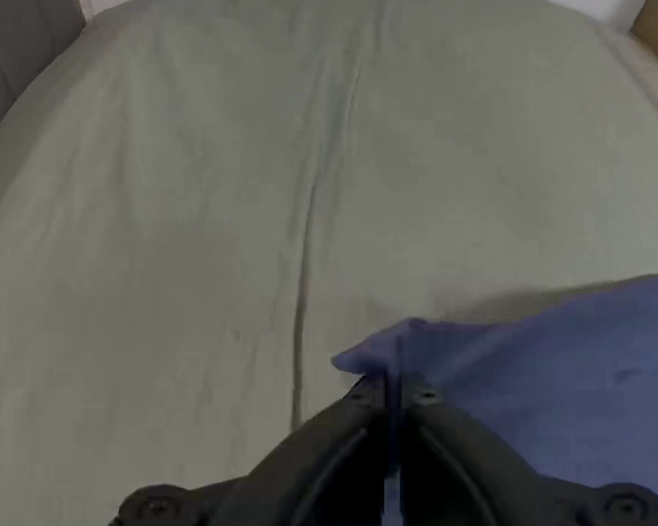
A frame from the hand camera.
What's the distance to the spot at pixel (338, 267) from the camera position? A rough figure will do. Spell it out.
Answer: twenty-one centimetres
From this vantage point, how far off is the spot at pixel (655, 344)? A rough figure will do. Spell it out.
Answer: seventeen centimetres
How far does the camera sit from the spot at pixel (590, 66)? A rough figure will do. Spell it out.
Answer: thirty-six centimetres
Checking: how far is the spot at pixel (222, 439) from the spot at pixel (655, 344)? A rough figure will do. Spell it out.
Answer: thirty-one centimetres
Report the depth value at the spot at pixel (222, 439). A rough figure will do. Spell it out.
Answer: sixteen centimetres
i need the depth for the spot at pixel (550, 372)
A rough figure will do. Spell it out.
Answer: seventeen centimetres
Can you tell how far the spot at pixel (329, 305) is from the camera? A rough figure will do. Spell it out.
Answer: twenty centimetres
How far is the spot at pixel (239, 293) from where the picture was taken? A rough figure will do. Spell it out.
Answer: twenty centimetres
